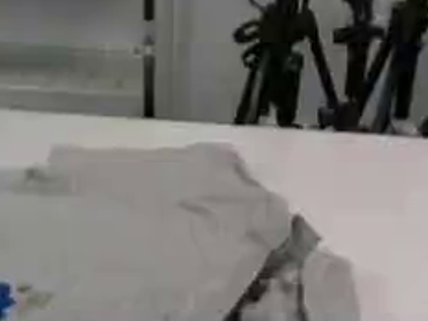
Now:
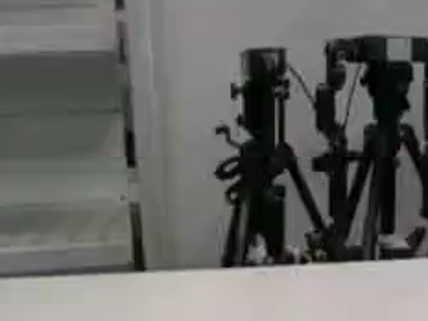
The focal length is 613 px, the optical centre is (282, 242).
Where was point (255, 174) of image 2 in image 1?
[274, 39]
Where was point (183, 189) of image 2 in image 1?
[199, 49]
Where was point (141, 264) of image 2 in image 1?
[150, 114]
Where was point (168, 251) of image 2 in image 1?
[179, 107]
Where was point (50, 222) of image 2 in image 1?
[62, 66]
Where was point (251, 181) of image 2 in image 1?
[270, 46]
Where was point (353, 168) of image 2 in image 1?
[375, 46]
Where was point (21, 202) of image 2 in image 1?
[34, 42]
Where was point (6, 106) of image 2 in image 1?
out of view
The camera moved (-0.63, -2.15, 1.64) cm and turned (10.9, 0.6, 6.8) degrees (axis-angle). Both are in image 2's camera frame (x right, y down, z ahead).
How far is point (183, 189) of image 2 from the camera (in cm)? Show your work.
In image 1: (199, 49)
Lens distortion: small
Corrected for the turn = (199, 49) rotated by (-10.9, -0.6, -6.8) degrees = (181, 182)
Parallax in y = 182 - 189 = -7 px, too small to triangulate
Depth ≈ 160.7 cm
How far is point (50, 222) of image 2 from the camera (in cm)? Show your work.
In image 1: (62, 66)
Lens distortion: small
Corrected for the turn = (62, 66) rotated by (-10.9, -0.6, -6.8) degrees = (50, 213)
Parallax in y = 213 - 222 = -9 px, too small to triangulate
Depth ≈ 124.1 cm
